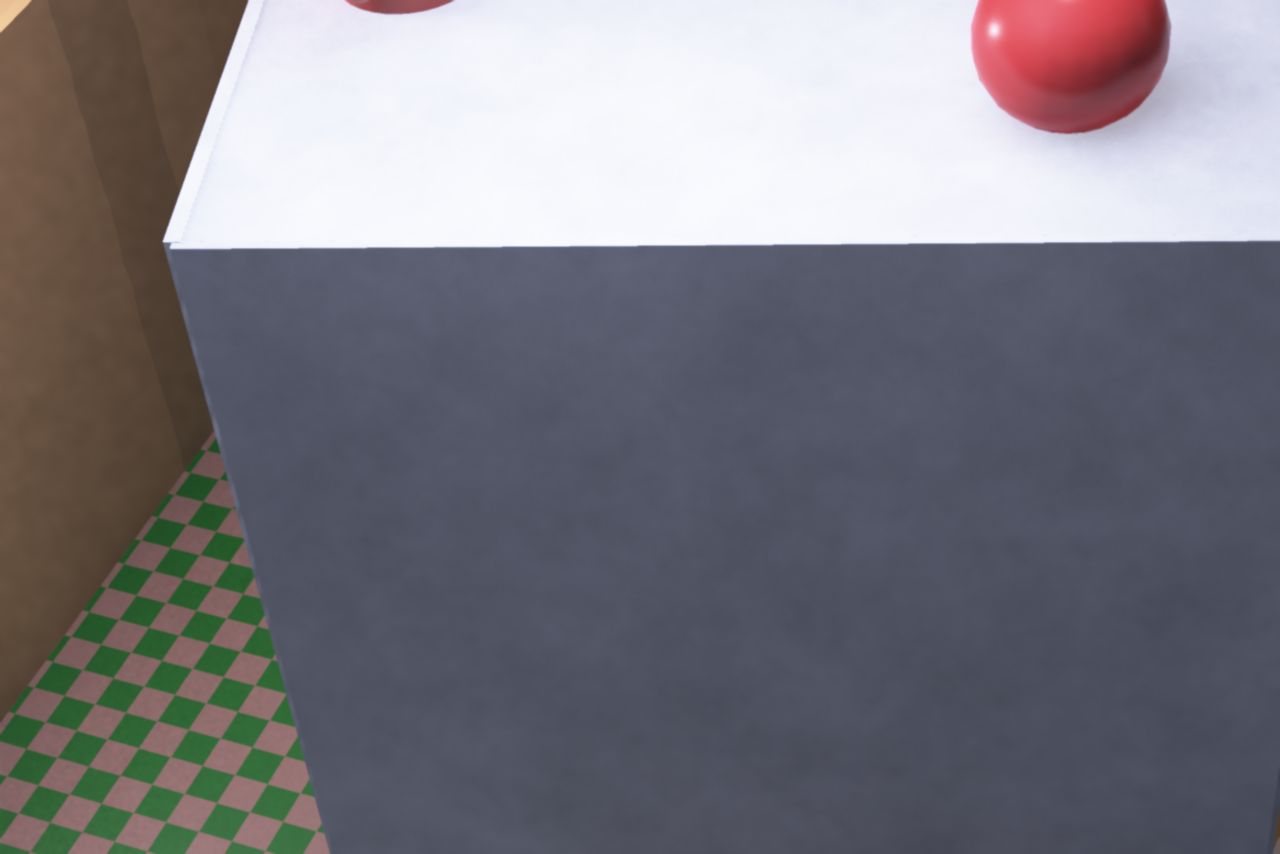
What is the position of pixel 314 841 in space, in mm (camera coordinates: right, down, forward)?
(-180, 229, 1395)

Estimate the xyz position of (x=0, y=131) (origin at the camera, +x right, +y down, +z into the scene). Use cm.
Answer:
(-34.5, -15.9, 136.0)

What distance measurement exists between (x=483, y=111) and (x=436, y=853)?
1.264 ft

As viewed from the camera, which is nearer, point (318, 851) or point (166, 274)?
point (318, 851)

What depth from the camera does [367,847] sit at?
1.199m

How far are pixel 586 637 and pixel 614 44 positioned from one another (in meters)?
0.253

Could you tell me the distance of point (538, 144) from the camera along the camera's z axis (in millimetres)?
979

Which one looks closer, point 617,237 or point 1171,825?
point 617,237

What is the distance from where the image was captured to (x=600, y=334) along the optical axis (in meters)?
0.961

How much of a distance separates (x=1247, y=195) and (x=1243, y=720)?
10.50 inches

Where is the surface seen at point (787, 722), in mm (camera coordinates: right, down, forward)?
(65, 130, 1108)

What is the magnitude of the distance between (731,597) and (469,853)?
0.739 feet

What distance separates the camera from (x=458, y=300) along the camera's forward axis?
95.5cm

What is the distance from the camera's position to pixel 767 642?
107.3 centimetres

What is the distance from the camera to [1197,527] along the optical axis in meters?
1.003

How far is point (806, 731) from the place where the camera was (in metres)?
1.112

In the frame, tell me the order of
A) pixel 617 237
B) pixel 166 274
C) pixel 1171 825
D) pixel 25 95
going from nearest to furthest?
pixel 617 237
pixel 1171 825
pixel 25 95
pixel 166 274

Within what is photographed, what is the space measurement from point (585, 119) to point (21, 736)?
0.661 metres

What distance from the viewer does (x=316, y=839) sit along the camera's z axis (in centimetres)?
139.6

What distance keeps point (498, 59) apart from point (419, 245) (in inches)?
4.70

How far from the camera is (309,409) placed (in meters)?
1.002

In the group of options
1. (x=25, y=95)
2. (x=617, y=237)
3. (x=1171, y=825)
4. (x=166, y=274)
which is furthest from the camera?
(x=166, y=274)
